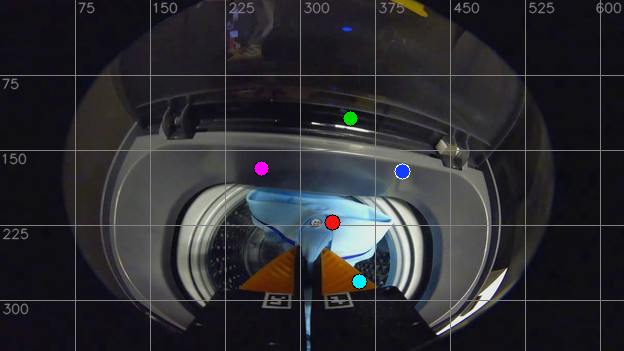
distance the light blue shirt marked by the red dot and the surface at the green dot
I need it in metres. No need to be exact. 0.09
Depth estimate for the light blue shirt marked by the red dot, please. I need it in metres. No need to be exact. 0.14
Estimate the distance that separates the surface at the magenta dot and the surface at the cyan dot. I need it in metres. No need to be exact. 0.10
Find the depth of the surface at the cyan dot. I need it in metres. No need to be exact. 0.08
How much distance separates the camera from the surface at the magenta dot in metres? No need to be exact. 0.11
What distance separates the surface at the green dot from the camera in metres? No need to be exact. 0.10
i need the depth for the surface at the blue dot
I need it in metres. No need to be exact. 0.11
